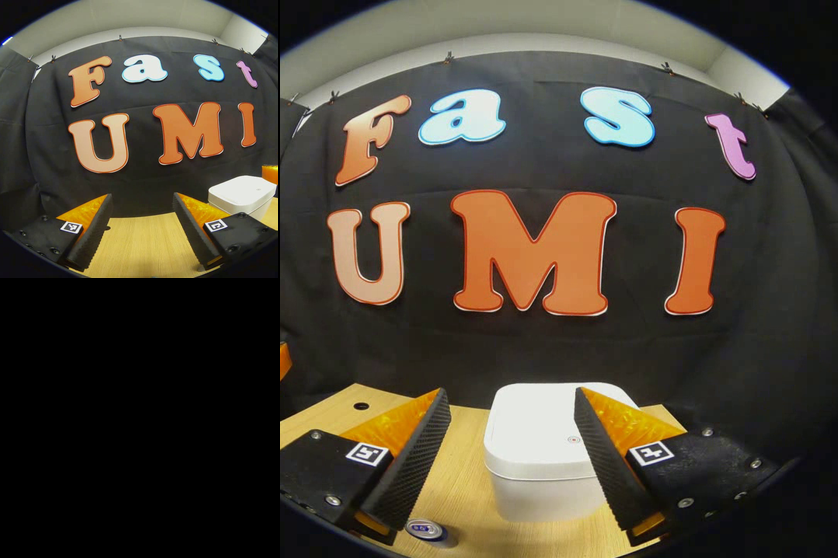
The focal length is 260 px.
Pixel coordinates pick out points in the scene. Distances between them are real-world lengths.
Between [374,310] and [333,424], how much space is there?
0.39 metres

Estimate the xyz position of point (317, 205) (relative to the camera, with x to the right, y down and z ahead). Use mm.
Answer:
(-649, -248, 410)

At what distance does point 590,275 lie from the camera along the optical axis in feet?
1.76

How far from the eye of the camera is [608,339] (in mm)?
570

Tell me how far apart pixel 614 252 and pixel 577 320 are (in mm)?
191

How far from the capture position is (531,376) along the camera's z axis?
56.7 centimetres

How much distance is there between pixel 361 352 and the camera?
0.52m

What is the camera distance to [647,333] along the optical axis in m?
0.58

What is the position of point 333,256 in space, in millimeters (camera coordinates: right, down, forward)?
(-587, -77, 457)

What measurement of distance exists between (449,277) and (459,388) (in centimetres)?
33.9

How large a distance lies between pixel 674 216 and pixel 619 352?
0.40 metres

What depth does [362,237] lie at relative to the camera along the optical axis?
470 mm

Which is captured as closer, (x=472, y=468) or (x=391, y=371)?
(x=472, y=468)

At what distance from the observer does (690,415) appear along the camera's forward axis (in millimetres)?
586

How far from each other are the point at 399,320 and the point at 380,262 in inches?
6.79

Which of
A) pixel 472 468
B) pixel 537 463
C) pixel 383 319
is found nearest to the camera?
pixel 537 463

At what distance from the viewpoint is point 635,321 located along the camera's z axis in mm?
571

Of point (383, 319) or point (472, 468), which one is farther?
point (383, 319)

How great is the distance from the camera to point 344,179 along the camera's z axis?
0.43 metres

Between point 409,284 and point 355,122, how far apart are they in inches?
24.97

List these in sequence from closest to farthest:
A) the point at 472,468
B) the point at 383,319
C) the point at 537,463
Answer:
the point at 537,463
the point at 472,468
the point at 383,319

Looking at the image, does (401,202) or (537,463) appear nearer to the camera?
(537,463)

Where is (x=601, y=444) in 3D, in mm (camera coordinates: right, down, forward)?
(23, 82, 87)
